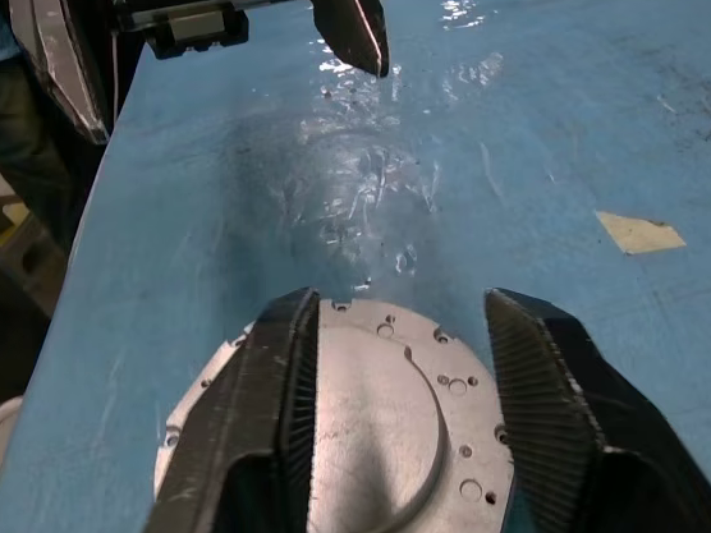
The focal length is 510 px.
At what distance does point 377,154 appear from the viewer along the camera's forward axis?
28.9 cm

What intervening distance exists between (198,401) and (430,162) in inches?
9.03

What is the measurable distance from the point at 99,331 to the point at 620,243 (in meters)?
0.237

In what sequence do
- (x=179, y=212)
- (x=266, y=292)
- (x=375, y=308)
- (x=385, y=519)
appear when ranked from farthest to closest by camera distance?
1. (x=179, y=212)
2. (x=266, y=292)
3. (x=375, y=308)
4. (x=385, y=519)

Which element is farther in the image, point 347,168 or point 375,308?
point 347,168

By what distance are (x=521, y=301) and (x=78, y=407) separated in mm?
193

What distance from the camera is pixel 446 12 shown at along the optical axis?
402mm

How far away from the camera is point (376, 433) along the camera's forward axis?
13.2cm

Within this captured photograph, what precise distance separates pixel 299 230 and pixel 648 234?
0.158m

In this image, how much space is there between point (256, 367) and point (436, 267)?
161mm

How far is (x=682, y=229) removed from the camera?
0.214 m

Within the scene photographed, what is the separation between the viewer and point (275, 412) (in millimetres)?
62

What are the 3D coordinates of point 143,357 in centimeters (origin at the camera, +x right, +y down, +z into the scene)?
(-9.2, 4.0, 21.7)

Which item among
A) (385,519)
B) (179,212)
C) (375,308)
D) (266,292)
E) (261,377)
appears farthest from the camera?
(179,212)

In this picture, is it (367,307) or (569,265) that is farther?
(569,265)

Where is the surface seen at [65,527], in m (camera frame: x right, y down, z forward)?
(-0.100, 0.090, 0.172)

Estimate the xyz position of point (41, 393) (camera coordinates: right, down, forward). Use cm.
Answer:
(-13.6, 5.5, 21.5)

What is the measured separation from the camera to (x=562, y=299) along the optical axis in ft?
0.656

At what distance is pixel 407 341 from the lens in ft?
0.509

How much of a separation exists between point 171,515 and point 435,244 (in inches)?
7.58

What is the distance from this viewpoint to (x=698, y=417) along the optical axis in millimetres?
161

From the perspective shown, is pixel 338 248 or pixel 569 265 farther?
pixel 338 248

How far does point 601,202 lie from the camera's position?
23.2cm
